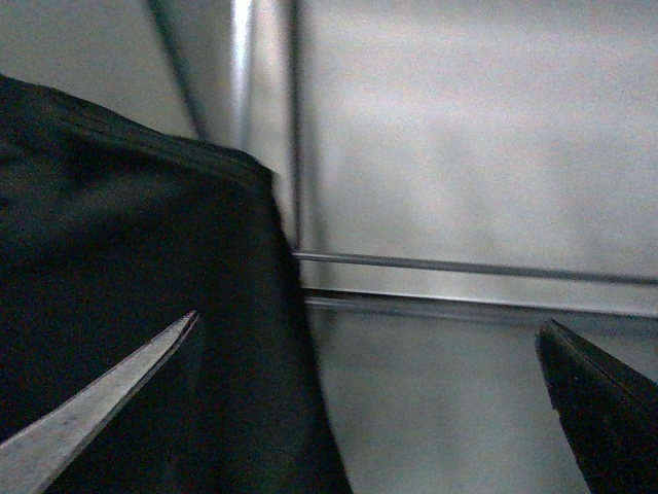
How far away does the spot at [576, 341] sit from the point where this was shot? (Unit: cm)
8.7 centimetres

Is the spot at [556, 366] or is the spot at [641, 408] the farther one from the camera?
the spot at [556, 366]

Tell me the distance between the camera and the spot at [157, 408]. (Unit: cm)
7.6 centimetres

What's the depth of the spot at [118, 461] in this frame? (Unit: cm)
6.6 centimetres

Tell me how far into the scene the spot at [125, 425] sits, measured from the camera. (Unit: cm)
6.7 centimetres

How far is the spot at [576, 385] from where the picture was taken? (Unit: cm)
8.4 centimetres

Now find how far the spot at [556, 366] is from the spot at [576, 341]. (Unit: cm)
0.8 centimetres

